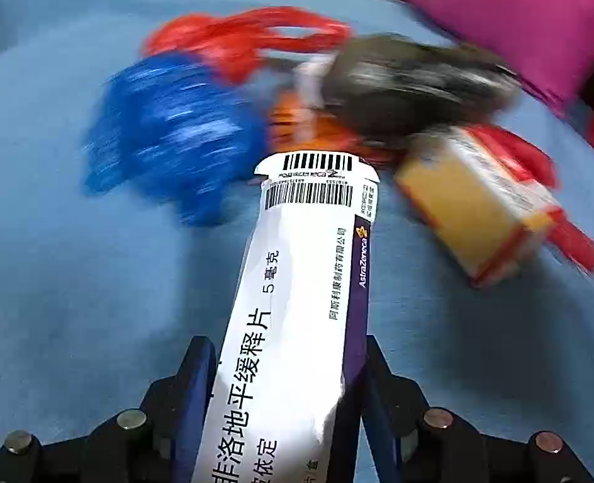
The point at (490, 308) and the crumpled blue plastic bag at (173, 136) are 0.181 m apart.
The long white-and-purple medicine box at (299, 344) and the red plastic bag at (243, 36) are 0.206 m apart.
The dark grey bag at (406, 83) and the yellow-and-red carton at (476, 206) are 0.070 m apart.
